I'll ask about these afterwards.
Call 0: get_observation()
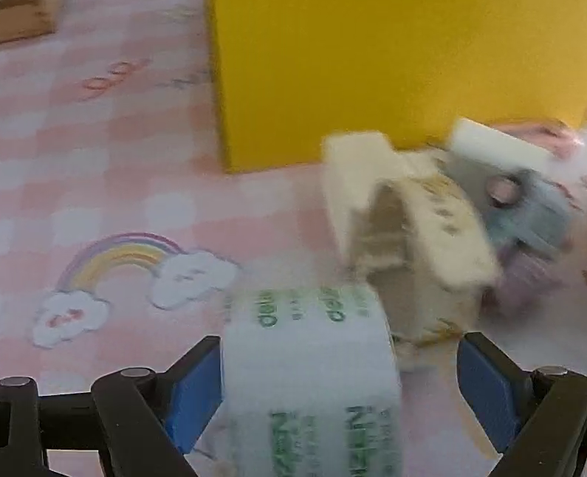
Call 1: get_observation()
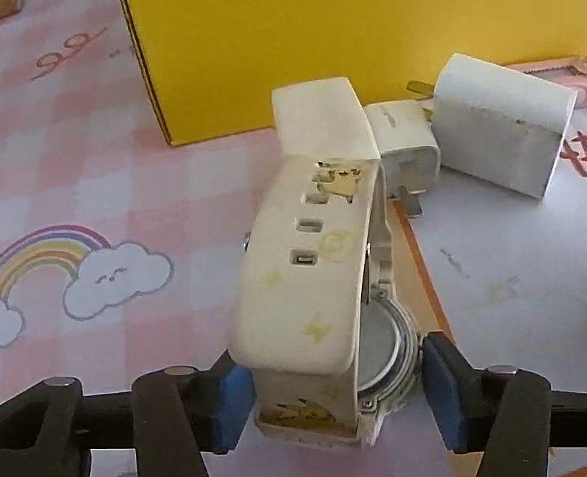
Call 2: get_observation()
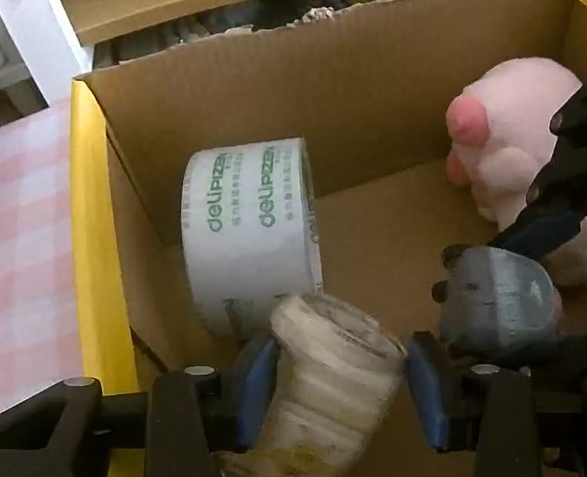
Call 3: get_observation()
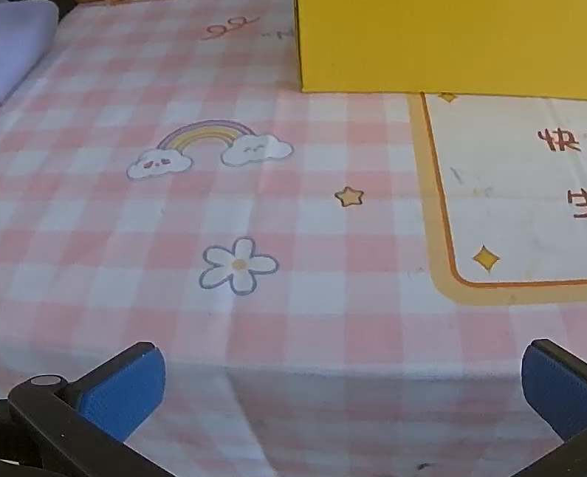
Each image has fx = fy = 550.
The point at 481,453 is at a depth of 10 inches.
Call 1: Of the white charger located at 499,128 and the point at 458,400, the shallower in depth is the point at 458,400.
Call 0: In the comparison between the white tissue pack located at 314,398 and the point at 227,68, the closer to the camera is the white tissue pack located at 314,398.
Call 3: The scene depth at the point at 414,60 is 14 inches.
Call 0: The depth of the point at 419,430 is 8 inches.
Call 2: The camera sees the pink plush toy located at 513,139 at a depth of 8 inches.
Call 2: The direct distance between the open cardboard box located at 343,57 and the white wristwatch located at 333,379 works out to 6 inches.
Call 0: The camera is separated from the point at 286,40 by 10 inches.
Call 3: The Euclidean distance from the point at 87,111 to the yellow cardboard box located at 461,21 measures 11 inches.
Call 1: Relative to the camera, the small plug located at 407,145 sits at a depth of 8 inches.
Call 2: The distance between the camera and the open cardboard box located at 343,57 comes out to 9 inches.
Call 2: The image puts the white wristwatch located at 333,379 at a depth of 5 inches.
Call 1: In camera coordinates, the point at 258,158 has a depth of 9 inches.
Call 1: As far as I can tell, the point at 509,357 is 6 inches from the camera.
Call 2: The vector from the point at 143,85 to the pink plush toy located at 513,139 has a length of 6 inches.
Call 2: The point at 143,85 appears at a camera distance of 8 inches.
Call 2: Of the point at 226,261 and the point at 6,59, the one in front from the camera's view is the point at 226,261.
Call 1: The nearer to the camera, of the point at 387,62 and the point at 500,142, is the point at 500,142.
